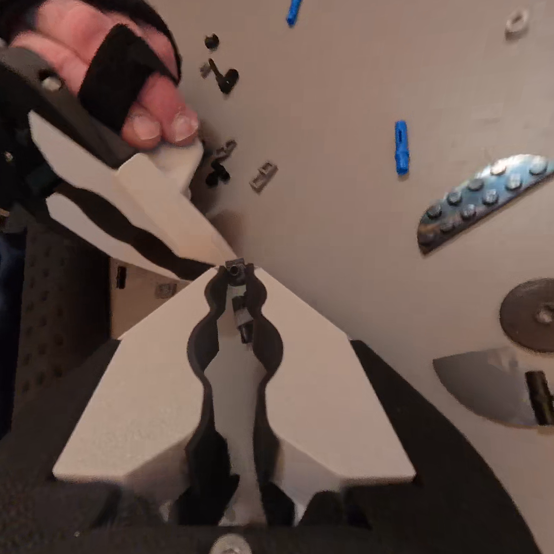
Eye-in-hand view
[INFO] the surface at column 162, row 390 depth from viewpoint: 3.0 in
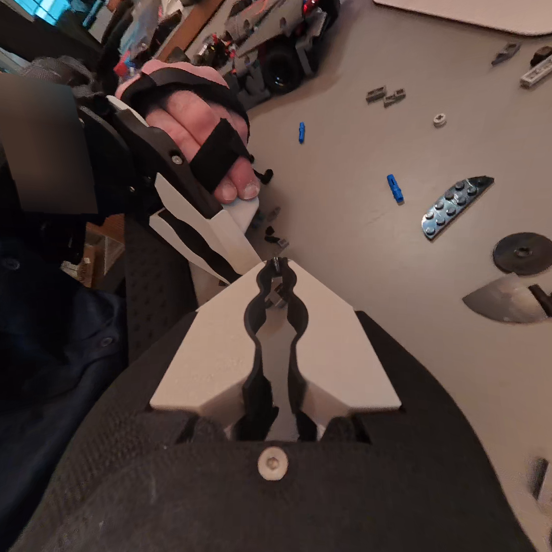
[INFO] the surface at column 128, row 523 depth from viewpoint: 1.6 in
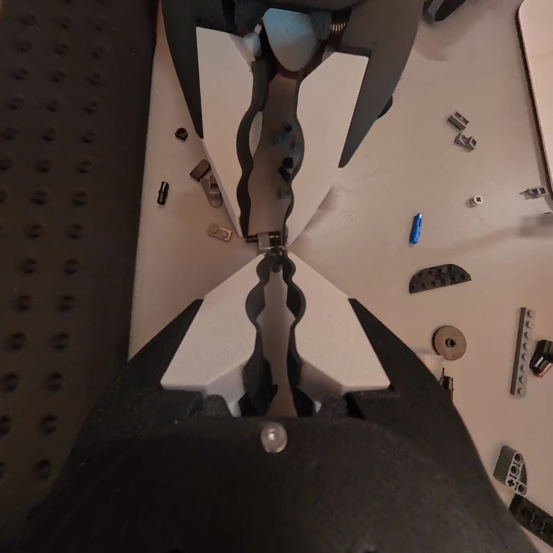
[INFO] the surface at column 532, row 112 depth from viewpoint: 8.0 in
